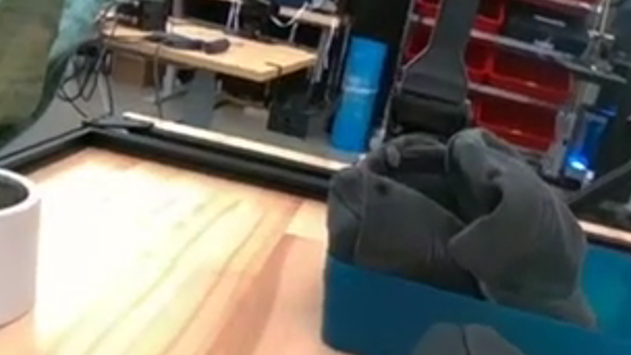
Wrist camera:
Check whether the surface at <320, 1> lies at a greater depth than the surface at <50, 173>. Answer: yes
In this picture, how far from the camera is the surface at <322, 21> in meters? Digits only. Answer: 4.49
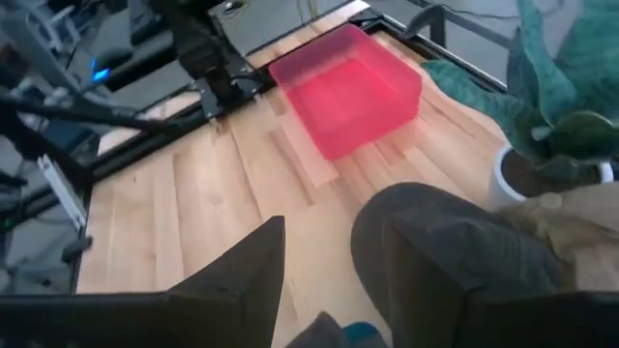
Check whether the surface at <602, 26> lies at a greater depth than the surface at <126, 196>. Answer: no
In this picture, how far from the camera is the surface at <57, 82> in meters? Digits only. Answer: 1.79
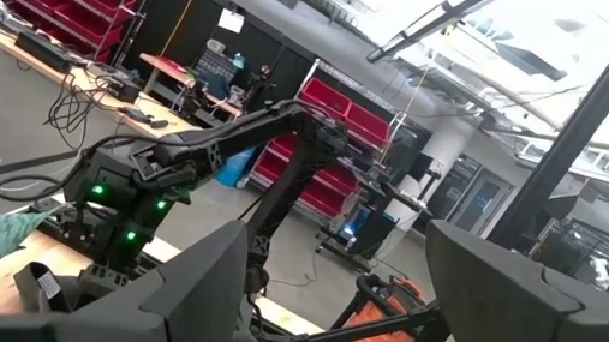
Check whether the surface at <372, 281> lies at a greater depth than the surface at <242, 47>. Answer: no
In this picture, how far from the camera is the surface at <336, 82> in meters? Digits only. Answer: 4.85
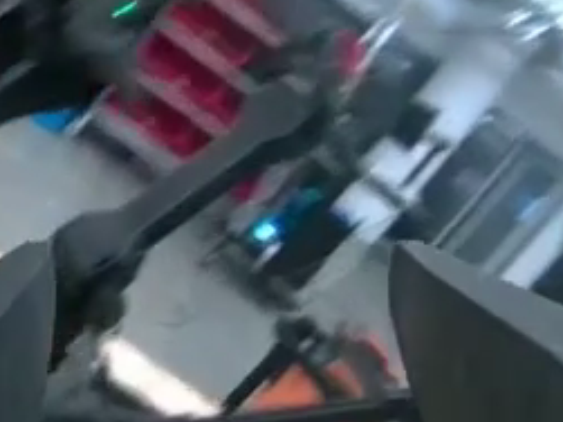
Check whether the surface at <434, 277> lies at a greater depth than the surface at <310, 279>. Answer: no
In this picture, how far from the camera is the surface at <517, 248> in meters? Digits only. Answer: 5.27
